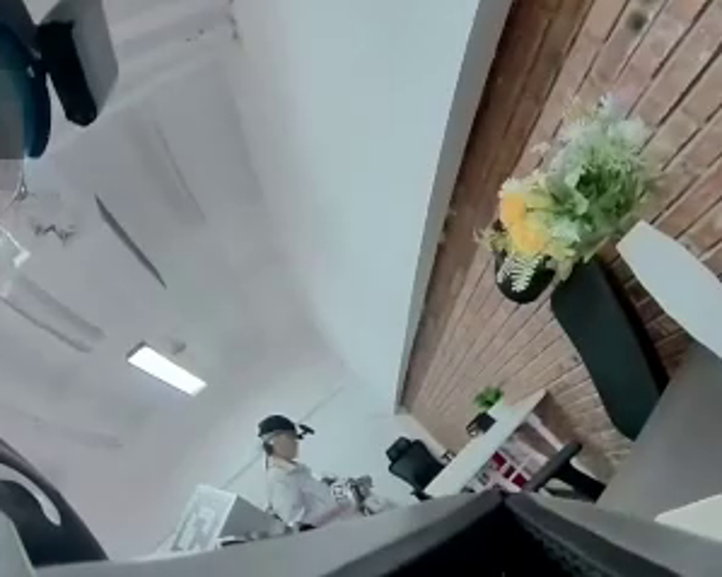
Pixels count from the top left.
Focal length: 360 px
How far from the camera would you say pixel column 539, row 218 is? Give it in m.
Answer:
Approx. 0.37 metres.
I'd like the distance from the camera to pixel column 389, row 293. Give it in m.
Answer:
Approx. 1.72 metres.
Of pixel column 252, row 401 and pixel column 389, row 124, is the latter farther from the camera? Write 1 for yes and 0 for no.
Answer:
0
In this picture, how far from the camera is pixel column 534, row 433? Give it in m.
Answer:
Approx. 1.28 metres.
